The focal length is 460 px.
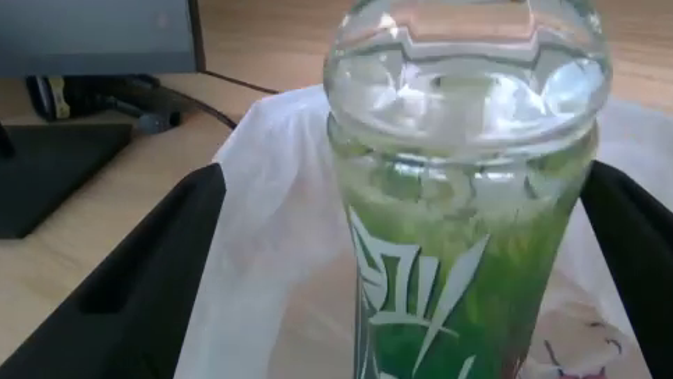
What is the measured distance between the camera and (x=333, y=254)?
0.241m

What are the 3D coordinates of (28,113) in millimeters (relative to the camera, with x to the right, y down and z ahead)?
(-361, -89, 567)

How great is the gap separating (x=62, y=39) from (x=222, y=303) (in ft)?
0.926

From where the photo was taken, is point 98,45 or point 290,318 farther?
point 98,45

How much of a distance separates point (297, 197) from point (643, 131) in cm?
13.7

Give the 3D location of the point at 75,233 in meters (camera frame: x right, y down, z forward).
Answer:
(-0.198, 0.034, 0.364)

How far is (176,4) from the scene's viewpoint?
12.89 inches

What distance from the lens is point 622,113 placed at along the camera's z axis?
16.1 centimetres

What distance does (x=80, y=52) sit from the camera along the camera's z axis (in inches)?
13.77

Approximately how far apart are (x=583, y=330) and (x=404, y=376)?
14.6cm

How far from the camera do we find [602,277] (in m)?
0.208

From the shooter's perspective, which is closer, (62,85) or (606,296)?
(606,296)

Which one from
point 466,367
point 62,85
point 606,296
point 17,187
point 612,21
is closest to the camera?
point 466,367

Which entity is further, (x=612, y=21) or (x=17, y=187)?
(x=17, y=187)

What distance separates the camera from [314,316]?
0.763 feet

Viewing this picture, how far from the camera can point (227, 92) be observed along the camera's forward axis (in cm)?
50.6

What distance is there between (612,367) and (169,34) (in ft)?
1.129

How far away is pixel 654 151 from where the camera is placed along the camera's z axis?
15.9 centimetres

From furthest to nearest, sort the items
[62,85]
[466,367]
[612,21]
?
[62,85], [612,21], [466,367]

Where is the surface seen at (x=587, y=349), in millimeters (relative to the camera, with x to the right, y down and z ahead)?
(127, 81, 220)

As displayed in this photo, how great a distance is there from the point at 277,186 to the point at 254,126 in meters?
0.026

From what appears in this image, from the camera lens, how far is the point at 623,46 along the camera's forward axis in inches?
13.10

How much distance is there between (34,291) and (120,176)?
14.5 cm
